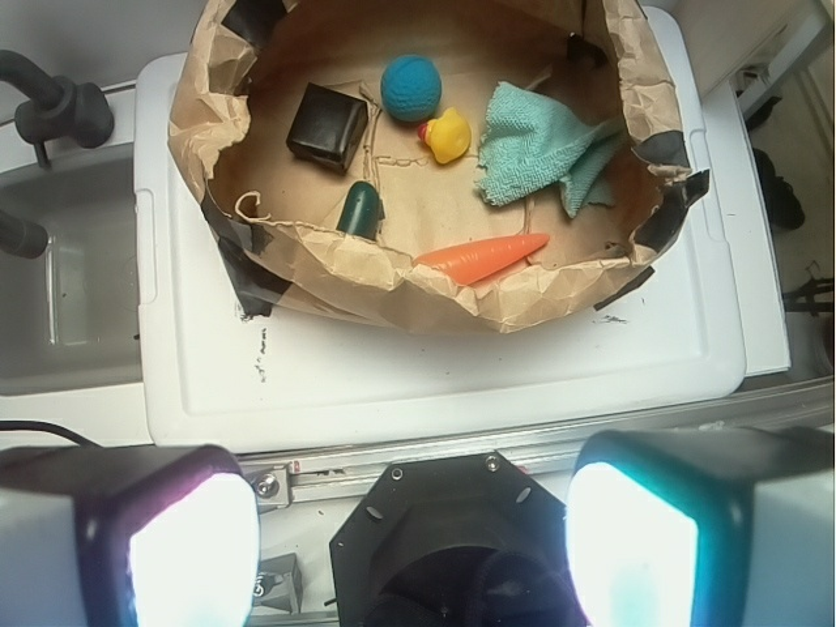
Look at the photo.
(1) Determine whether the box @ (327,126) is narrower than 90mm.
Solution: Yes.
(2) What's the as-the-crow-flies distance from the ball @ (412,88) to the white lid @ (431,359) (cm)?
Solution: 17.8cm.
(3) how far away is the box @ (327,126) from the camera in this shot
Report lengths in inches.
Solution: 11.1in.
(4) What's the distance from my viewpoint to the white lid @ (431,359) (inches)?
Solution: 11.6in.
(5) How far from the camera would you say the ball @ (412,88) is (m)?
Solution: 0.272m.
